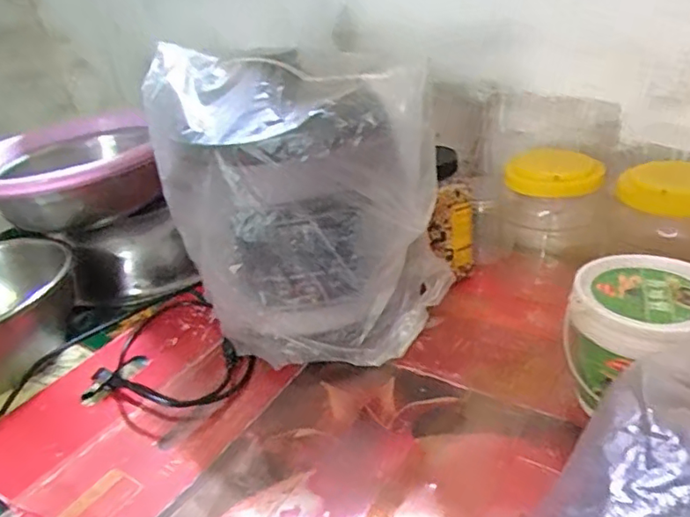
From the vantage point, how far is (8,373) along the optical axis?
738 mm

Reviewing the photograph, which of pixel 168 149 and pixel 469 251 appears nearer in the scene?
pixel 168 149

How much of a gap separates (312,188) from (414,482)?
28.8 cm

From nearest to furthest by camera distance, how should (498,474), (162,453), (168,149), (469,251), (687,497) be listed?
(687,497)
(498,474)
(162,453)
(168,149)
(469,251)

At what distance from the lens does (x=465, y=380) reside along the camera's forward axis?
2.022 ft

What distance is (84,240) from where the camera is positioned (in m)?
0.841

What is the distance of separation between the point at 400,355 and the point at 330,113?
28.4 cm

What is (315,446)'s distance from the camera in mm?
564

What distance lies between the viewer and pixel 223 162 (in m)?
0.569

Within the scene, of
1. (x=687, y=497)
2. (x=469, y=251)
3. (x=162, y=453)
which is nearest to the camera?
(x=687, y=497)

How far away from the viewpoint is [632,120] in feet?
2.232

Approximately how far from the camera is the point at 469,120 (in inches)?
31.53

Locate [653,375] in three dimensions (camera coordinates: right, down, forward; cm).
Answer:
(19.6, 7.4, 36.1)

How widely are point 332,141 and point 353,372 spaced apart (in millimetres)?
258

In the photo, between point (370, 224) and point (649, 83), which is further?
point (649, 83)

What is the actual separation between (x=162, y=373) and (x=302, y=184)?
0.310 m

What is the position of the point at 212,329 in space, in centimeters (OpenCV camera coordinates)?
(-17.6, 9.4, 75.2)

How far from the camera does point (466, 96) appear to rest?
785mm

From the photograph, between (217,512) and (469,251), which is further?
(469,251)

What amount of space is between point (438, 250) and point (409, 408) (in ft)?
0.825

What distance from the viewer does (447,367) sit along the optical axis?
63.1cm

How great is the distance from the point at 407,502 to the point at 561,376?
0.711ft

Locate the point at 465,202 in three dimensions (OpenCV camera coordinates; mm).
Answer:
(156, -73, 736)
